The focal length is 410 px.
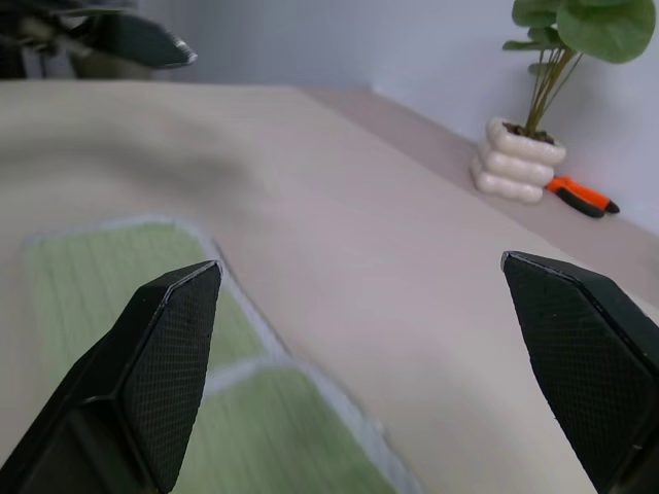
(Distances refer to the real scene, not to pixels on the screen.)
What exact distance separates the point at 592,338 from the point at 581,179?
1.993 feet

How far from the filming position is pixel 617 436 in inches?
2.48

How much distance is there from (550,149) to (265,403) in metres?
0.45

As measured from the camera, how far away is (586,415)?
70 millimetres

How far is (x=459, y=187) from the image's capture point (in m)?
0.52

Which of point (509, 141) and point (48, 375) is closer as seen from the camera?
point (48, 375)

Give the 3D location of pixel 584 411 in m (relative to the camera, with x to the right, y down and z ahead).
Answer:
(0.045, 0.029, 0.070)

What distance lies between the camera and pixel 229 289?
0.27 meters

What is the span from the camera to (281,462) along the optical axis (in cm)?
18.0

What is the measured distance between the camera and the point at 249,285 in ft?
0.91

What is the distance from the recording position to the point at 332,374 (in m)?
0.23

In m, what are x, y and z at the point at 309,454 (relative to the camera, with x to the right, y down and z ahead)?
(-0.008, 0.095, 0.185)

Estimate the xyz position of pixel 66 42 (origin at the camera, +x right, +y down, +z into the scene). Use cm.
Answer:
(-15.5, -12.2, 23.9)

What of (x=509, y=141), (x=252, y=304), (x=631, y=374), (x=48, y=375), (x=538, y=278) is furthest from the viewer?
(x=509, y=141)

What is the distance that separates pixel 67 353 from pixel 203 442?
0.287 ft

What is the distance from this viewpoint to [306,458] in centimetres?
18.3

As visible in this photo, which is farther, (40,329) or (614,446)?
(40,329)

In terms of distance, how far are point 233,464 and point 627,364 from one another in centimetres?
16.3

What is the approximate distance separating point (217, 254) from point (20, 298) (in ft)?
0.39

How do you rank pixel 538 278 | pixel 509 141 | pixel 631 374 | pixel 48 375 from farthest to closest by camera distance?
1. pixel 509 141
2. pixel 48 375
3. pixel 538 278
4. pixel 631 374

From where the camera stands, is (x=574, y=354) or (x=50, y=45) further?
(x=50, y=45)

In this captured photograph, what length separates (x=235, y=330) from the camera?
241 millimetres

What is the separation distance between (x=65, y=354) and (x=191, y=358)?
0.17 meters
